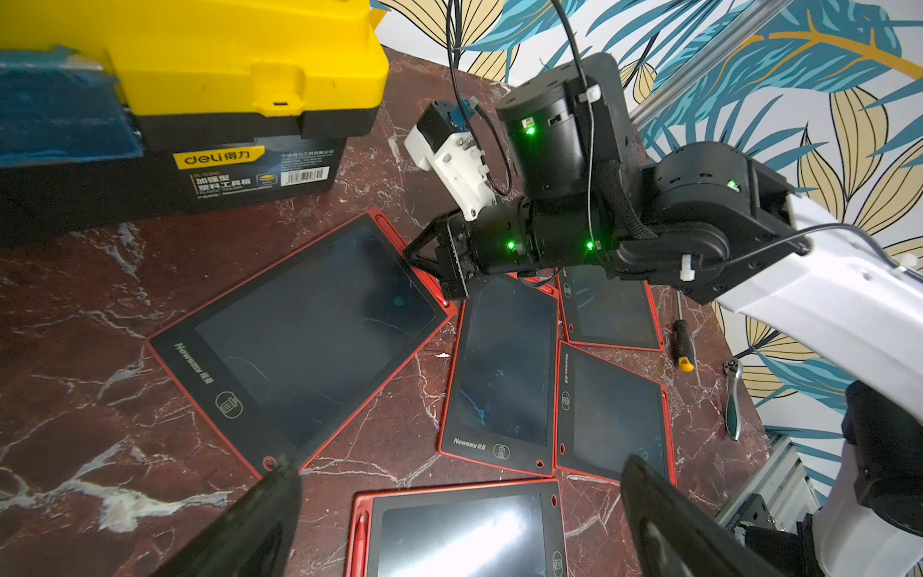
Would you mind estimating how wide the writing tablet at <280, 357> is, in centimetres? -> Somewhere near 14.3 centimetres.
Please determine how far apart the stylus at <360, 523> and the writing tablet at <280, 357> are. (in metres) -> About 0.142 metres.
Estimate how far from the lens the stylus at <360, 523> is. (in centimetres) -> Maybe 26.0 centimetres.
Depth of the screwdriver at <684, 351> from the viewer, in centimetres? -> It's about 54.0 centimetres away.
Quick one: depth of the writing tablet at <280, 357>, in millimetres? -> It's 270 millimetres away.
